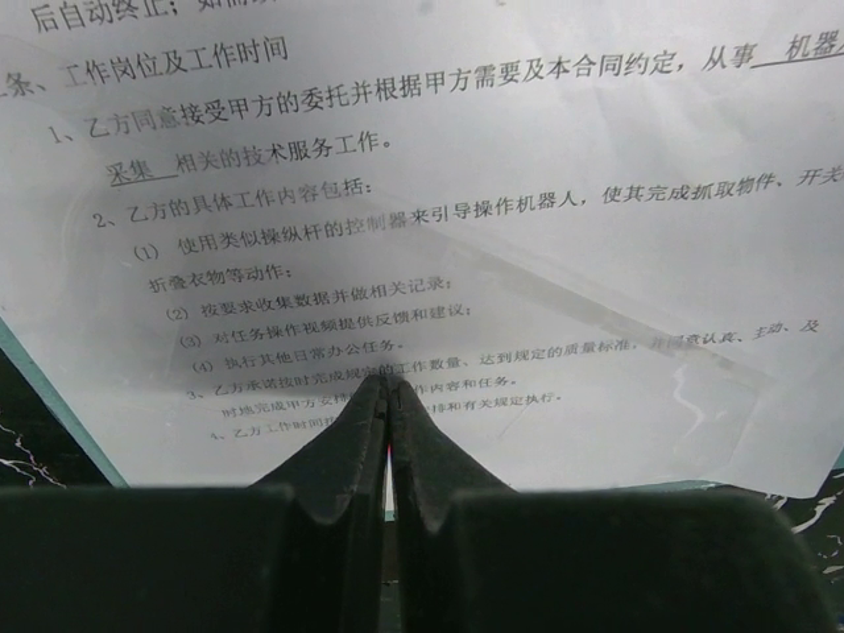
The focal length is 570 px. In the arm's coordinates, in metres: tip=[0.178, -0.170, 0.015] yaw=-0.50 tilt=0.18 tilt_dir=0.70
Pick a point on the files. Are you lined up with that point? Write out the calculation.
Files: at (480, 172)
Where the gripper would land: (386, 389)
Gap right in the image ≈ 0.018 m
Gap up in the image ≈ 0.062 m
Image right, in the arm's axes = (cos(yaw), sin(yaw)) = (cos(-0.50), sin(-0.50)) = (0.878, -0.479)
Image up, in the arm's axes = (-sin(yaw), cos(yaw)) = (0.479, 0.878)
Move = gap right × image right + gap up × image up = 0.018 × (0.878, -0.479) + 0.062 × (0.479, 0.878) = (0.046, 0.046) m
New position = tip + move = (0.178, -0.170) + (0.046, 0.046) = (0.224, -0.124) m
Distance to move = √(0.046² + 0.046²) = 0.065 m
Lined up (within 0.02 m)? 0.065 ≥ 0.02, so no
